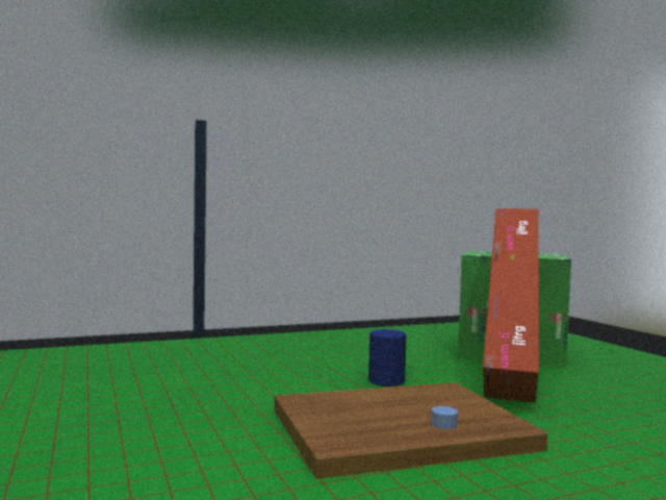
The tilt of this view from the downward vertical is 87 degrees.
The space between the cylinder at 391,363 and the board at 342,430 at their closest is 0.037 m.
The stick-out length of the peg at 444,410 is 0.010 m.
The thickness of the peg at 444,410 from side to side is 0.017 m.
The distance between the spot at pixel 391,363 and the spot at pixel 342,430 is 0.147 m.
